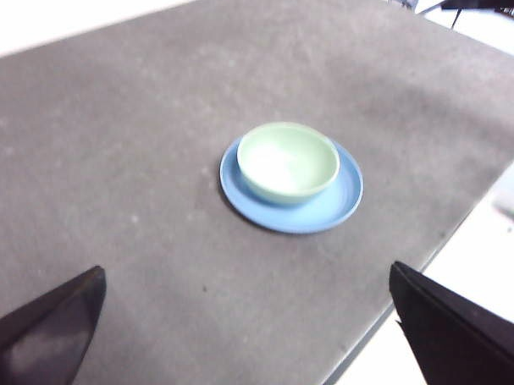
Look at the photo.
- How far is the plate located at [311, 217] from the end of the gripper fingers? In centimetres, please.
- 39.6 cm
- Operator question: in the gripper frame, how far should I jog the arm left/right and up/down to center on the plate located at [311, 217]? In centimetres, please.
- 8.1 cm right; 15.1 cm down
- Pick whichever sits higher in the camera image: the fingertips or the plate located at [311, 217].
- the plate located at [311, 217]
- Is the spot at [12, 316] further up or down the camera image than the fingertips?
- down
